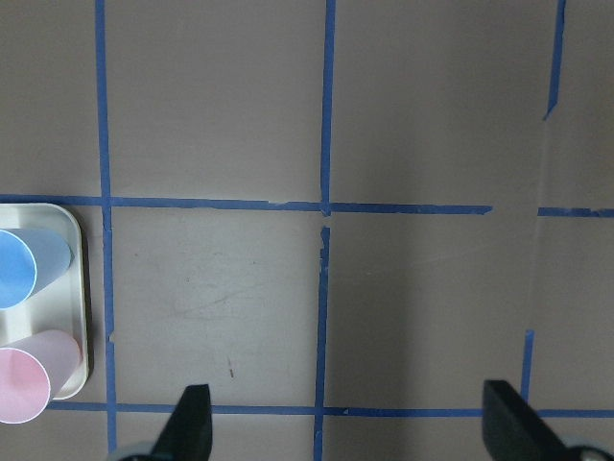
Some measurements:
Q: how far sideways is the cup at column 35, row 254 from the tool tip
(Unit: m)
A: left: 0.268 metres
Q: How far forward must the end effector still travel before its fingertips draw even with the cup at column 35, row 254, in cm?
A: about 25.0 centimetres
